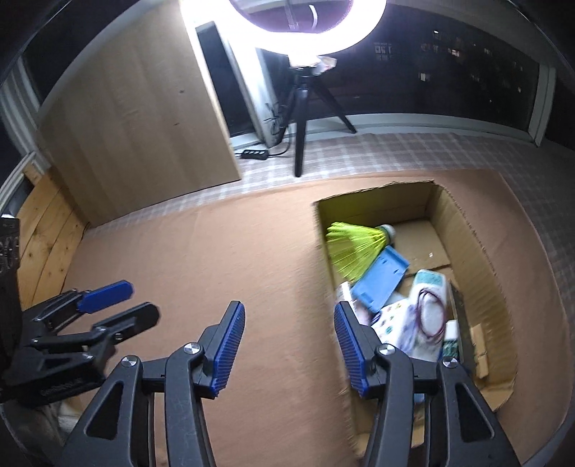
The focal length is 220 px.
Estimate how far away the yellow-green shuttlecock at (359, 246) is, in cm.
23.7
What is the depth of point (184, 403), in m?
0.05
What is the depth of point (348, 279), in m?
0.24
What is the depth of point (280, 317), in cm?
24.7
